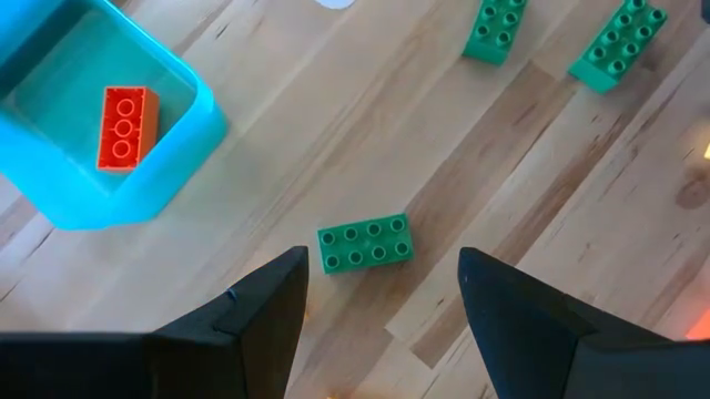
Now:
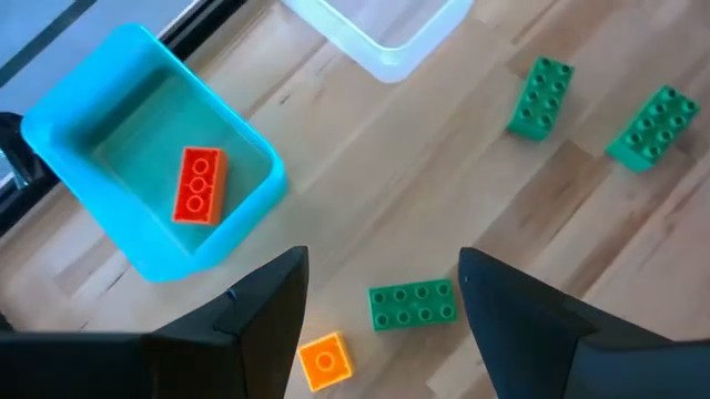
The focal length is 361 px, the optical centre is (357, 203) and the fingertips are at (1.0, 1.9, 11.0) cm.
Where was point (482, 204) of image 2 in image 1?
[438, 136]
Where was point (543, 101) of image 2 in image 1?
[500, 17]
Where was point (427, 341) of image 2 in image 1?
[383, 282]
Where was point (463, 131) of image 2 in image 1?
[416, 58]
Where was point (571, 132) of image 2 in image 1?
[533, 52]
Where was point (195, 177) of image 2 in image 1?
[120, 120]
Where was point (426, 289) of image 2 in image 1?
[378, 225]
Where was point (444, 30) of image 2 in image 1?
out of view
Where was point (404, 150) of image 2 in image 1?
[353, 81]
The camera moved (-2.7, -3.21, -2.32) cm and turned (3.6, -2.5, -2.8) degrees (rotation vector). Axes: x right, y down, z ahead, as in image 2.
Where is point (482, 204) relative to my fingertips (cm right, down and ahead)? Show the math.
Same point in image 1: (438, 136)
Lens distortion: small
Without the rotation = (438, 136) rotated by (-3.6, 2.5, 2.8) degrees = (457, 163)
Shift in y = 163 - 204 = -41 px
Pixels from centre = 163 - 203 = -40 px
Depth = (focal length * move down - pixels from centre * move ahead) / shift = (361 * (-3.21) - (-40) * (-2.32)) / (-41) = (-1158.81 - 92.8) / (-41) = -1251.61 / (-41) = 30.5 cm
Right of the camera = (x - centre x) * depth / focal length = (482 - 357) * 30.5 / 361 = 10.6 cm
Down from the camera = (y - centre y) * depth / focal length = (204 - 203) * 30.5 / 361 = 0.1 cm
From the fingertips = (right, down, depth) - fingertips = (10.6, 0.1, 30.5) - (1.0, 1.9, 11.0) = (9.6, -1.8, 19.5) cm
Is that point where the fingertips would close? no
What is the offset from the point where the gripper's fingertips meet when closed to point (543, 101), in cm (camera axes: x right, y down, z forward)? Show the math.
Same point in image 1: (500, 17)
Lens distortion: small
Without the rotation = (500, 17) rotated by (-3.6, 2.5, 2.8) degrees = (522, 49)
Shift in y = 49 - 101 = -52 px
Pixels from centre = 49 - 203 = -154 px
Depth = (focal length * move down - pixels from centre * move ahead) / shift = (361 * (-3.21) - (-154) * (-2.32)) / (-52) = (-1158.81 - 357.28) / (-52) = -1516.09 / (-52) = 29.2 cm
Right of the camera ~ 15.2 cm
Down from the camera ~ -8.3 cm
From the fingertips = (right, down, depth) - fingertips = (15.2, -8.3, 29.2) - (1.0, 1.9, 11.0) = (14.2, -10.2, 18.2) cm
Is that point where the fingertips would close? no
